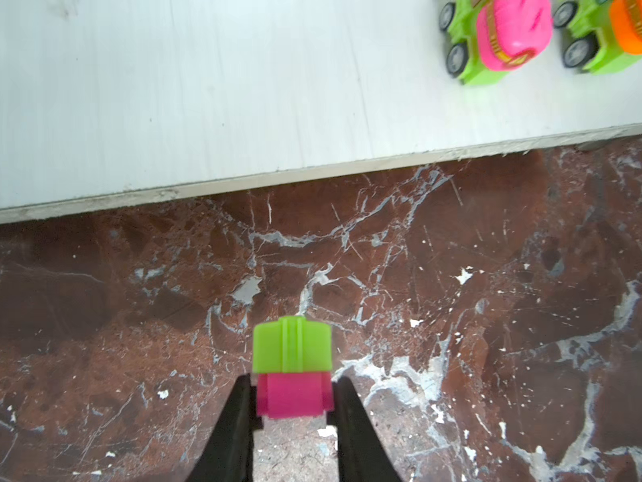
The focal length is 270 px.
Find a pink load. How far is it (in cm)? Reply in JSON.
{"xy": [291, 394], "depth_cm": 8.0}
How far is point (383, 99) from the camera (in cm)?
13.9
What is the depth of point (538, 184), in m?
0.216
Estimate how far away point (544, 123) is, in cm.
14.6
